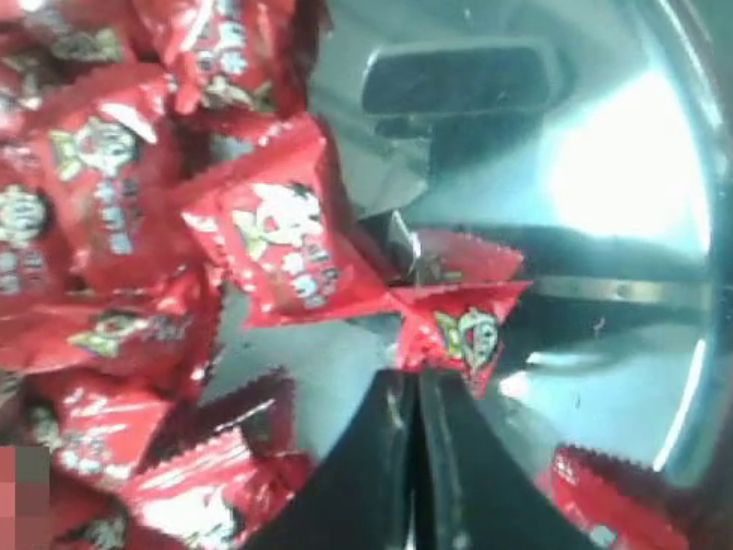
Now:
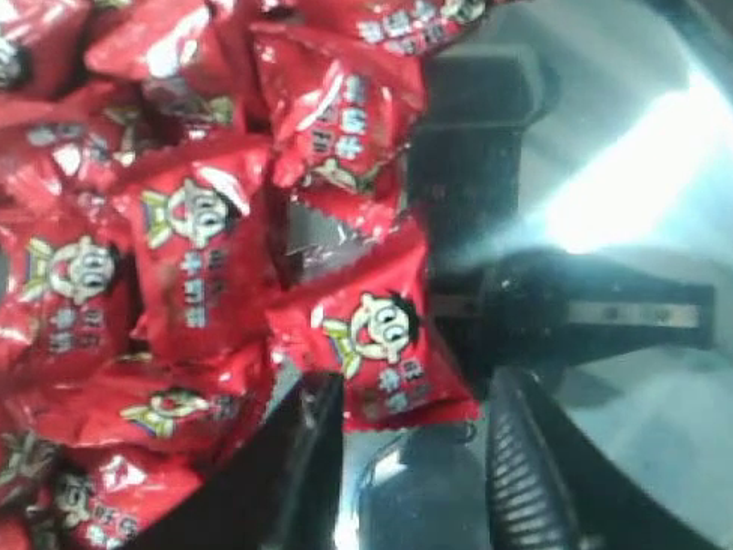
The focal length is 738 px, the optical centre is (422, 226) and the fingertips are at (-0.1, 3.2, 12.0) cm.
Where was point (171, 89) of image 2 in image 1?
[48, 24]
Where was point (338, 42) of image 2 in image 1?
out of view
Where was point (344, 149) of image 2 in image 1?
[230, 64]
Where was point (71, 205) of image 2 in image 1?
out of view
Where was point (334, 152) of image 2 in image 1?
[220, 69]
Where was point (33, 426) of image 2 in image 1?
out of view
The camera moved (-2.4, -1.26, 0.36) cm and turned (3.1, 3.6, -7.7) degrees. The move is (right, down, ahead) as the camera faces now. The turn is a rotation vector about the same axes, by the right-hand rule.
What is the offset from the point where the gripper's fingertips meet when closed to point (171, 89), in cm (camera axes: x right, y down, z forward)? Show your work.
Match in image 1: (48, 24)
Lens distortion: small
With the camera's turn undone = (48, 24) rotated by (-3.1, -3.6, 7.7) degrees = (23, 8)
Parallax in x = 23 - 171 = -148 px
Pixels from centre = 23 - 422 = -399 px
Depth = (focal length * move right - pixels from centre * move ahead) / parallax = (738 * (-2.4) - (-399) * 0.36) / (-148) = (-1771.2 - (-143.64)) / (-148) = -1627.56 / (-148) = 11.0 cm
Right of the camera = (x - centre x) * depth / focal length = (171 - 422) * 11.0 / 738 = -3.7 cm
Down from the camera = (y - centre y) * depth / focal length = (89 - 226) * 11.0 / 738 = -2.0 cm
From the fingertips = (right, down, depth) - fingertips = (-3.7, -2.0, 11.0) - (-0.1, 3.2, 12.0) = (-3.6, -5.2, -1.0) cm
If I closed now, would that point be between the fingertips? no
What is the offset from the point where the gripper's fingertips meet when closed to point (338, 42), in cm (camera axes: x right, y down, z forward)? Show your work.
Match in image 1: out of view, so can't triangulate
Estimated depth: about 11.5 cm
Right of the camera = (x - centre x) * depth / focal length = (338 - 422) * 11.5 / 738 = -1.3 cm
Down from the camera = (y - centre y) * depth / focal length = (42 - 226) * 11.5 / 738 = -2.9 cm
From the fingertips = (right, down, depth) - fingertips = (-1.3, -2.9, 11.5) - (-0.1, 3.2, 12.0) = (-1.2, -6.1, -0.5) cm
If I closed now, would that point be between the fingertips? no
